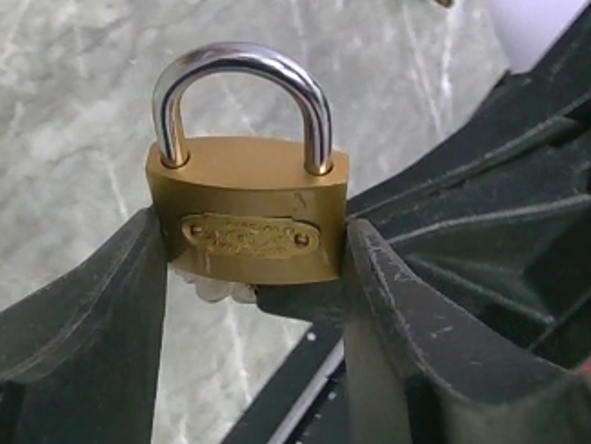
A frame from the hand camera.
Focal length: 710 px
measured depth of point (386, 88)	494 mm
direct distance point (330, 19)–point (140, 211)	342 mm
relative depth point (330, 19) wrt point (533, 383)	384 mm
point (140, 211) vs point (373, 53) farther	Point (373, 53)
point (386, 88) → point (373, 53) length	26 mm
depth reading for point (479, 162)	168 mm
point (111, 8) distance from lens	337 mm
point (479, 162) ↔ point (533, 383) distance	104 mm
